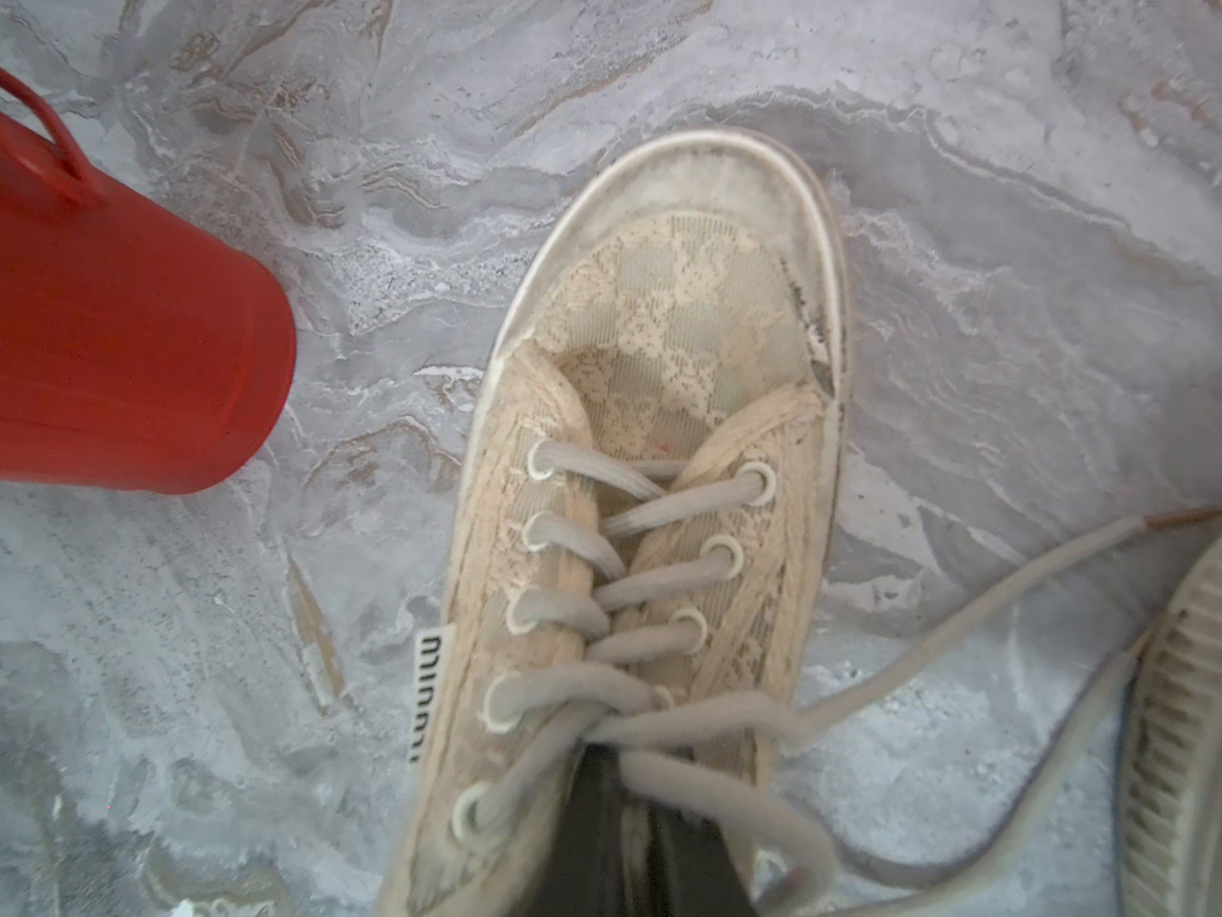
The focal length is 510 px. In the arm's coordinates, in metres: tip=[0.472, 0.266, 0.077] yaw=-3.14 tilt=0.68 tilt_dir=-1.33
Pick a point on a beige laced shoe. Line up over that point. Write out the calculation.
Beige laced shoe: at (651, 475)
Going straight down, the gripper lands at: (643, 744)
Error right in the image ≈ 0.000 m
Error up in the image ≈ 0.047 m
Image right, in the arm's axes = (cos(yaw), sin(yaw)) = (cos(-3.14), sin(-3.14)) = (-1.000, -0.002)
Image up, in the arm's axes = (-sin(yaw), cos(yaw)) = (0.002, -1.000)
Move = error right × image right + error up × image up = 0.000 × (-1.000, -0.002) + 0.047 × (0.002, -1.000) = (0.000, -0.047) m
Goal = tip + move = (0.472, 0.266) + (0.000, -0.047) = (0.472, 0.219) m
Length of the move = √(0.000² + (-0.047)²) = 0.047 m
Lined up already (within 0.02 m)? 0.047 ≥ 0.02, so no
